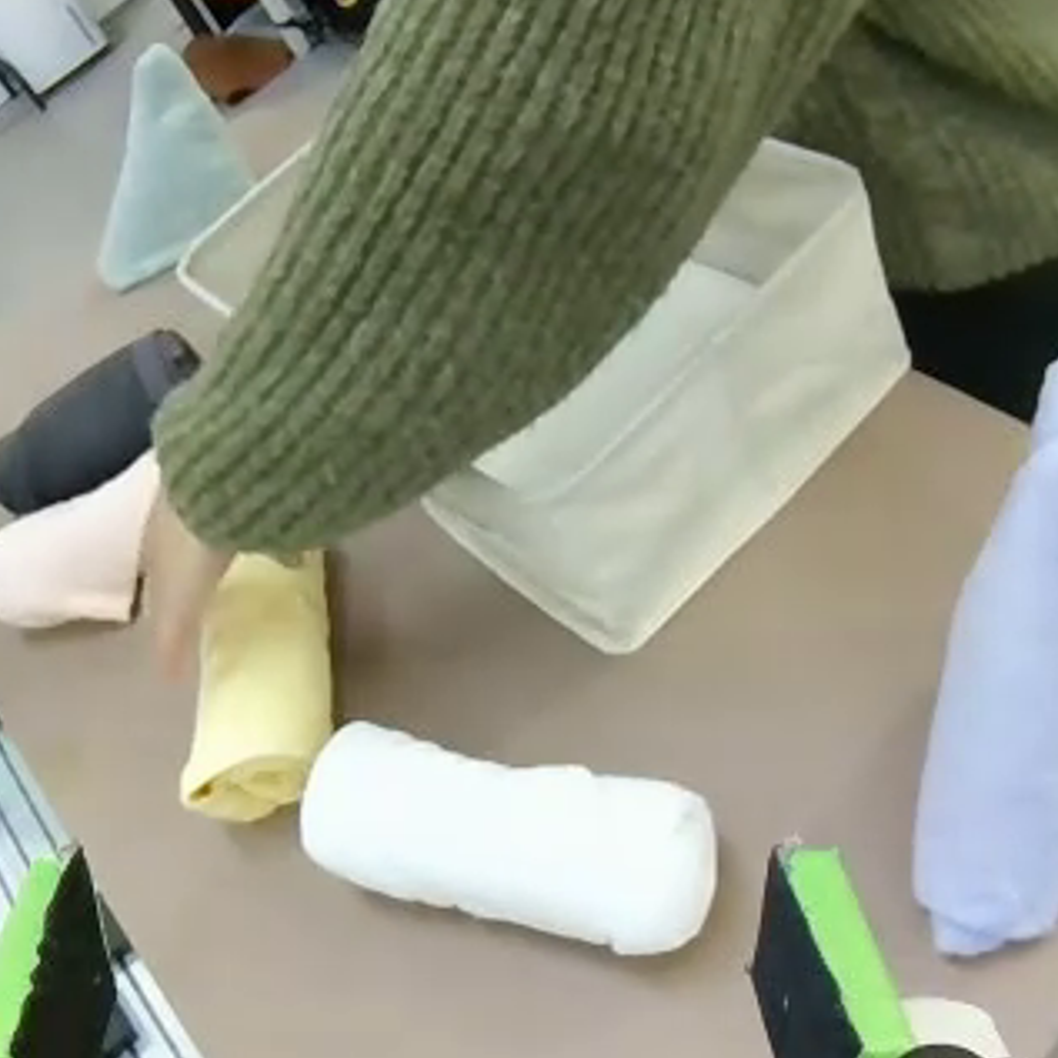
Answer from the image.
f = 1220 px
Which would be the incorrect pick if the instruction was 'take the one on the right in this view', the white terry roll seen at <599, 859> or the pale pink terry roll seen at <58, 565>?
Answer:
The pale pink terry roll.
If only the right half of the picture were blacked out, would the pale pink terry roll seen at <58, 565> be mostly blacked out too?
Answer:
No.
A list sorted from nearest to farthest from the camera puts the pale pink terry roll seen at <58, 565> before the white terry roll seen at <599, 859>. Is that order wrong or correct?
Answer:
Wrong.
